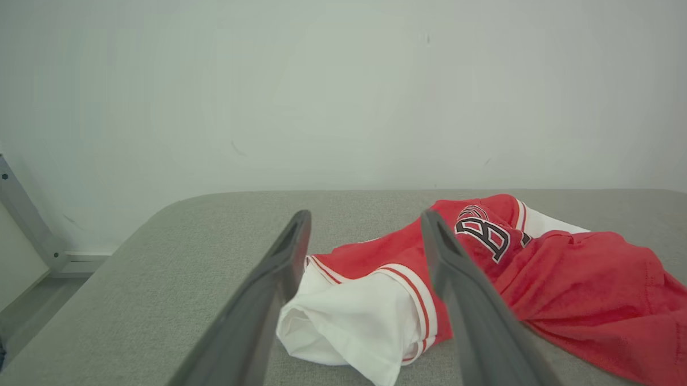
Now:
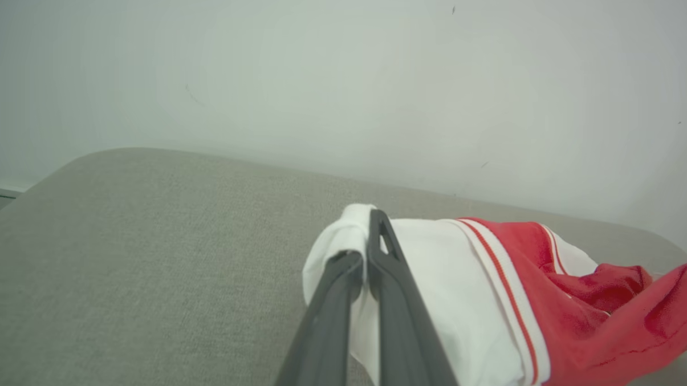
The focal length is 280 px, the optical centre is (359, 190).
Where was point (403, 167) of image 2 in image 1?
[415, 175]
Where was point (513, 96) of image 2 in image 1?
[496, 94]
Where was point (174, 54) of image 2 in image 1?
[217, 120]
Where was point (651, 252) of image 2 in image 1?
[663, 202]
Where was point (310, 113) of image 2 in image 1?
[328, 145]
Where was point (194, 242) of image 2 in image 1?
[259, 244]
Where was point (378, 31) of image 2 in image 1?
[369, 69]
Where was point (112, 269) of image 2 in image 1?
[207, 268]
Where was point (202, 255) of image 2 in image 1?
[266, 252]
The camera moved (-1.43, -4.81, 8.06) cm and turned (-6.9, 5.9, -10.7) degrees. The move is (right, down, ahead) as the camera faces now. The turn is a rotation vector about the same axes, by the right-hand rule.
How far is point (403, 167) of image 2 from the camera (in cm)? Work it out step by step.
In image 1: (415, 175)
Lens distortion: small
Without the rotation = (415, 175) rotated by (6.9, -5.9, 10.7) degrees = (391, 149)
Shift in y = 149 - 167 = -18 px
Pixels from centre = 149 - 190 = -41 px
Depth = (focal length × move down - pixels from centre × move ahead) / shift = (280 × (-4.81) - (-41) × 8.06) / (-18) = (-1346.8 - (-330.46)) / (-18) = -1016.34 / (-18) = 56.5 cm
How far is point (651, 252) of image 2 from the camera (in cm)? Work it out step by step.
In image 1: (663, 202)
Lens distortion: too large to triangulate
Depth ≈ 46.5 cm
